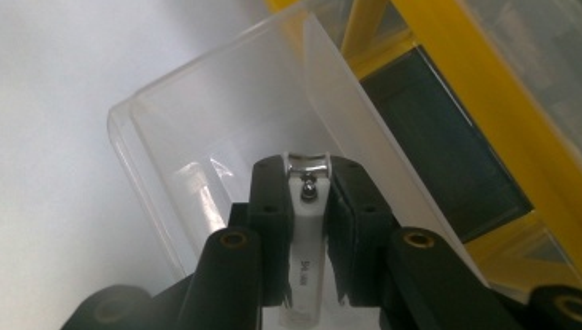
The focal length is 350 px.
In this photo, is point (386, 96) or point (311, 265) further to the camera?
point (386, 96)

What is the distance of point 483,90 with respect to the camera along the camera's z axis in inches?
3.63

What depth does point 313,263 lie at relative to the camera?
0.295 ft

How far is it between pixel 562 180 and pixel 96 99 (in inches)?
9.22

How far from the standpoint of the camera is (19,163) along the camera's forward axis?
0.208m

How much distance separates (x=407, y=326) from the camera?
0.221 ft

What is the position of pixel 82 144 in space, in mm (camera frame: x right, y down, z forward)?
(-132, -13, 210)

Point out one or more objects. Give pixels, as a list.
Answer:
- pulled-out clear drawer (200, 133)

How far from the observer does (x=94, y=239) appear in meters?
0.200

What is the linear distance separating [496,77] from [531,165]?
0.024 m

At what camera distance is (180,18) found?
22.4 centimetres

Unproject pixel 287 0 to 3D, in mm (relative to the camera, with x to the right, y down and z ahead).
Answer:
(-2, -94, 198)

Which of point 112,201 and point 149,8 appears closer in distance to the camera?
point 112,201

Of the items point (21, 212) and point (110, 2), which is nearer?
point (21, 212)

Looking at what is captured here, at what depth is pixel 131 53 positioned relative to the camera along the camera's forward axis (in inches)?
8.67

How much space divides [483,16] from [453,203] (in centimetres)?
12.8

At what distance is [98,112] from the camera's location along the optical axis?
21.4 cm

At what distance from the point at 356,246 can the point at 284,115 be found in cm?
14.3
